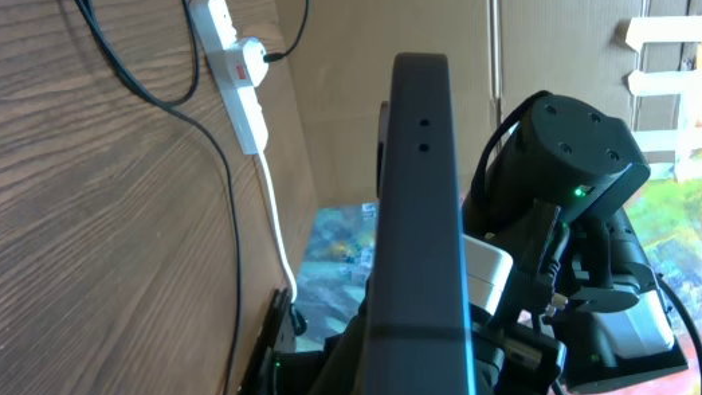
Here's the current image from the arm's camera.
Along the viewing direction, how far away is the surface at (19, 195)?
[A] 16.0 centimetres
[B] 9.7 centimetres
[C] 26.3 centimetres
C
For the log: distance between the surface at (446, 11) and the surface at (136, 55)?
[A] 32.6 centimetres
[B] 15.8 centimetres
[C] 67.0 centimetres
C
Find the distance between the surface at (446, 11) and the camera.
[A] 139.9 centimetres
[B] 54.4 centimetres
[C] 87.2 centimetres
C
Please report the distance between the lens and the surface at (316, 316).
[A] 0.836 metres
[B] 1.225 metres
B
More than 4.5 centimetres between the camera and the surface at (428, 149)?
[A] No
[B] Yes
B
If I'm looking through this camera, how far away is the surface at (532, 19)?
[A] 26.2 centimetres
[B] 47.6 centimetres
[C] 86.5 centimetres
C
